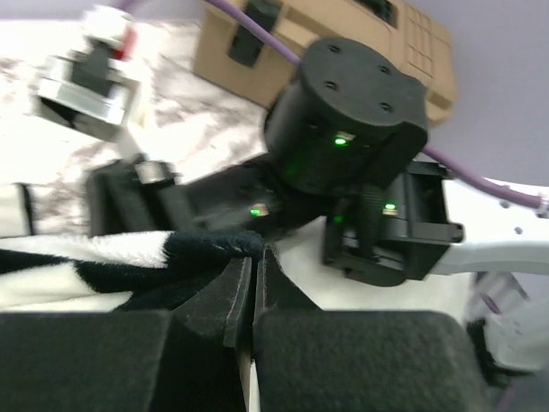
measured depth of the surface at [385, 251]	8.6 inches
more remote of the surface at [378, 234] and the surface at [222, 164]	The surface at [222, 164]
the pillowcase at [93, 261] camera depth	5.3 inches
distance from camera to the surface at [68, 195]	18.3 inches
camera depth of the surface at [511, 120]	26.2 inches
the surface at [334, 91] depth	6.0 inches
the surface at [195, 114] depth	24.0 inches
